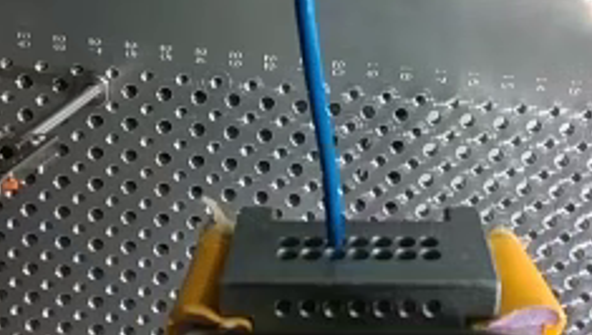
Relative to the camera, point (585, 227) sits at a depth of 465mm.
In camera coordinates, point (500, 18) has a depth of 424mm.
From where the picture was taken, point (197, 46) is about 440mm away.
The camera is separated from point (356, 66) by 439mm.
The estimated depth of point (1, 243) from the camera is 488mm.
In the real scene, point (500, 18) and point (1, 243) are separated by 333mm, point to point.
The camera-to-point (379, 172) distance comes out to 459mm.
